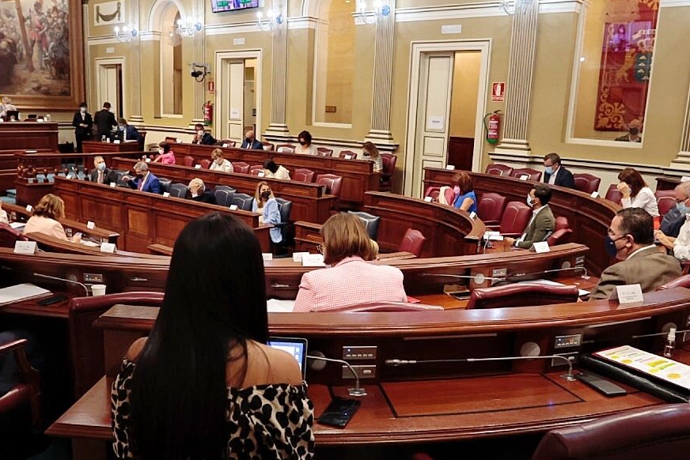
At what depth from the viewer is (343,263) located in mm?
2862

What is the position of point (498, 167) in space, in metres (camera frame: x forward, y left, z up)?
(9.35, -2.28, 0.93)

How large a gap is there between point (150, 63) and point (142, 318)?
14.9 meters

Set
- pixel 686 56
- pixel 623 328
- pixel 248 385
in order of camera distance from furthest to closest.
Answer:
pixel 686 56, pixel 623 328, pixel 248 385

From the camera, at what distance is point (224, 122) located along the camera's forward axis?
14480mm

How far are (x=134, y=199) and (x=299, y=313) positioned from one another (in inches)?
233

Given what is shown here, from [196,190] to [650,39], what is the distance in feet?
24.8

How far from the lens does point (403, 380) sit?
2.23 m

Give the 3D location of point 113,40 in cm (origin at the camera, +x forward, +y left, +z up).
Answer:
(1626, 609, 496)

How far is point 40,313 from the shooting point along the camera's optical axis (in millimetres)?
2907

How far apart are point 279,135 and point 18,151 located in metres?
5.15

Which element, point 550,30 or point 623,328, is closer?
point 623,328

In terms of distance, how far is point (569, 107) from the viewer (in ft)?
31.3

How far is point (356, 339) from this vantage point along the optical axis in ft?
7.09

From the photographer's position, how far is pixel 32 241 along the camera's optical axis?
3.54 metres

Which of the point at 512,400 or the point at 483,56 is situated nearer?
the point at 512,400

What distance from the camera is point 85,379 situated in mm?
2519

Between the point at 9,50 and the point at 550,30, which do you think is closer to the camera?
the point at 550,30

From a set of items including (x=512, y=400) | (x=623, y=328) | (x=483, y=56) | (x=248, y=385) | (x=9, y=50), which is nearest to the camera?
(x=248, y=385)

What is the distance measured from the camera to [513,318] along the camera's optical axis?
7.35ft

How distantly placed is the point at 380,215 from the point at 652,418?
602 centimetres

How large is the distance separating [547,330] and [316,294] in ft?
3.21

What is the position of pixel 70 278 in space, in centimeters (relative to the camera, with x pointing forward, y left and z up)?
(321, 145, -26)
